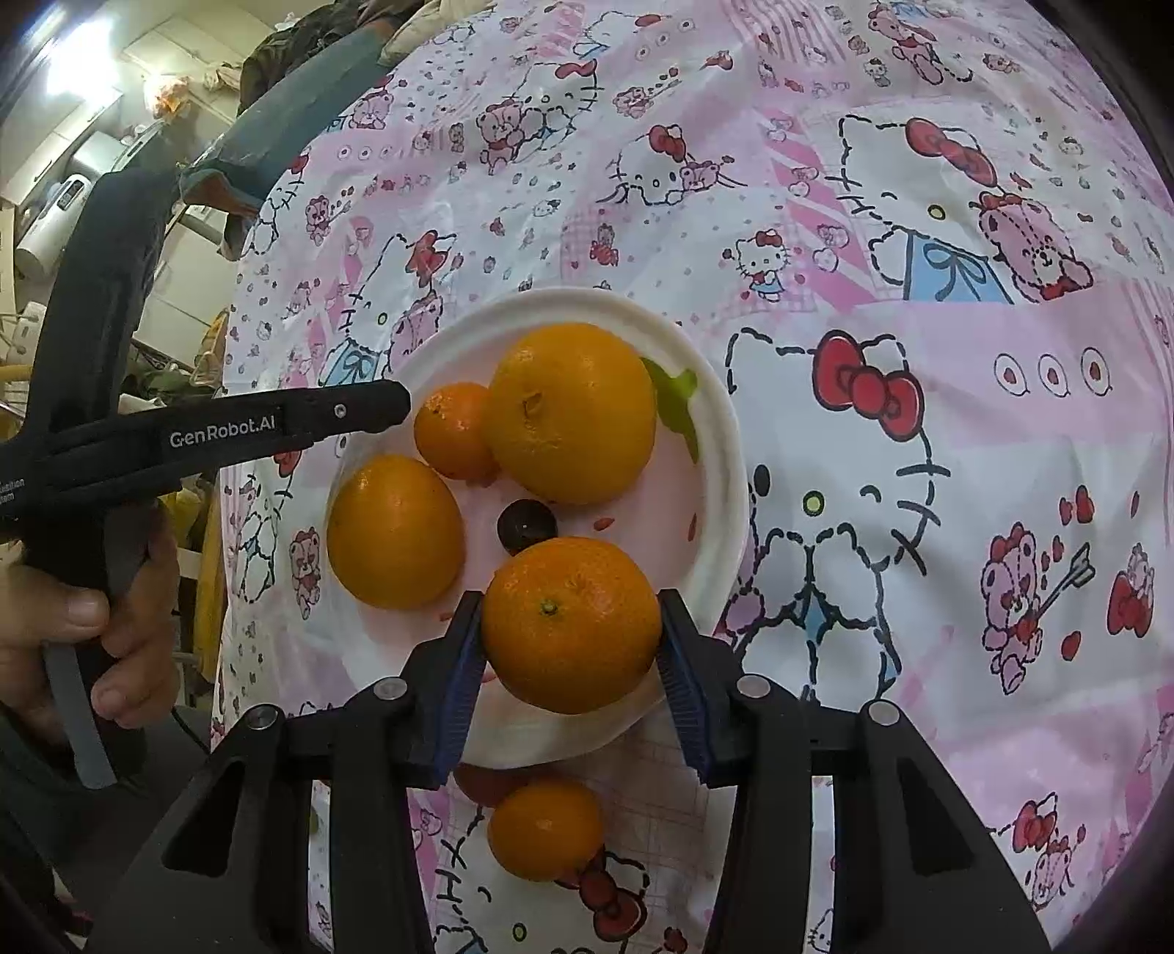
<question>Along the camera axes (x forward, y left, z up), how far is the tangerine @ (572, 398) from the camera in each direction? Give signed values in centimetres.</question>
<answer>(13.5, -0.1, 2.7)</answer>
